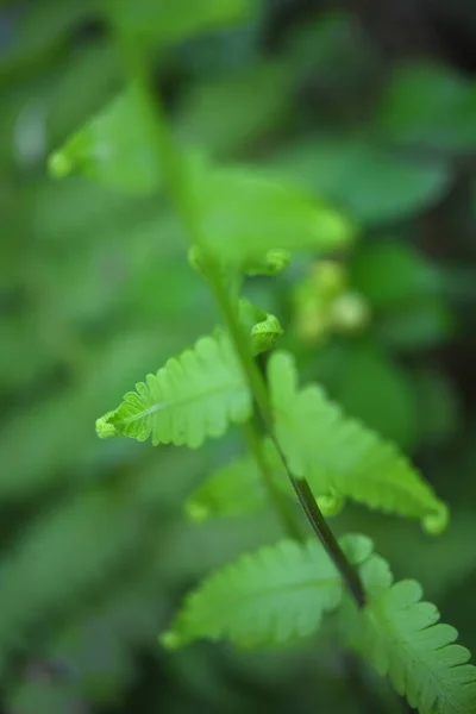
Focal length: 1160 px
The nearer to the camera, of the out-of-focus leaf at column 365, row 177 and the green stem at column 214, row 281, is the green stem.
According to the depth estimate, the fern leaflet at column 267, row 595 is 16.7 centimeters from the camera.
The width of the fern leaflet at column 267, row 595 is 1.3 centimeters.
